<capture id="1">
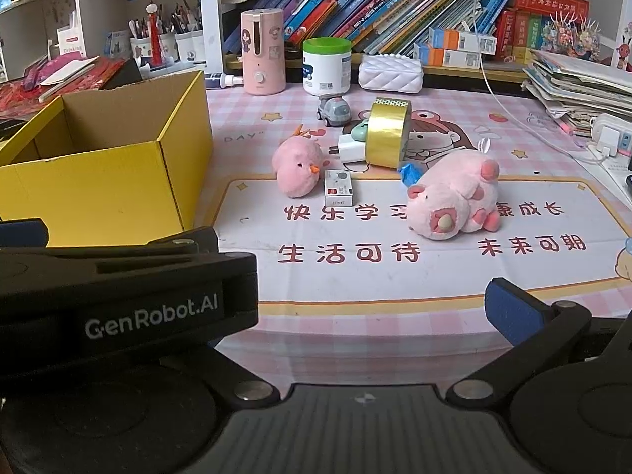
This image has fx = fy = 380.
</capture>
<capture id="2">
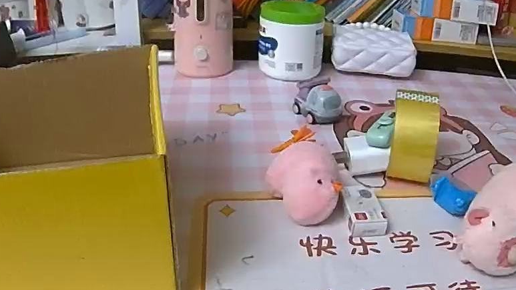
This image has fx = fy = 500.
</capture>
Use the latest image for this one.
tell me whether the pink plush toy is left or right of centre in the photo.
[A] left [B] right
[B] right
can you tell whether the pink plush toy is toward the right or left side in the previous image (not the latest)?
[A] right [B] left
[A] right
